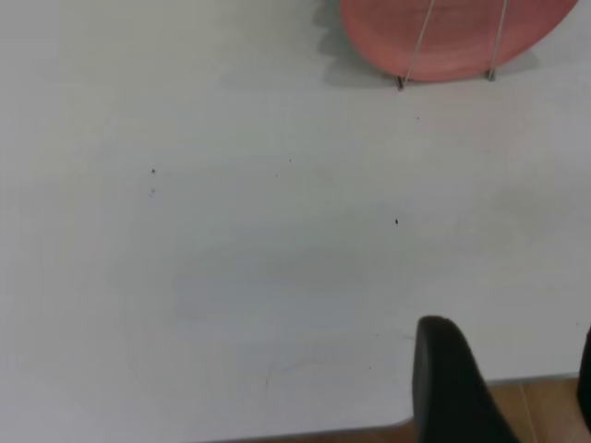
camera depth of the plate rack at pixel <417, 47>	43 cm
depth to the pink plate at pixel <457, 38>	42 cm
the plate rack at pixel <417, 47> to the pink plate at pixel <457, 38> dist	3 cm
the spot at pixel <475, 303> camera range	36 cm
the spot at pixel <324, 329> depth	36 cm
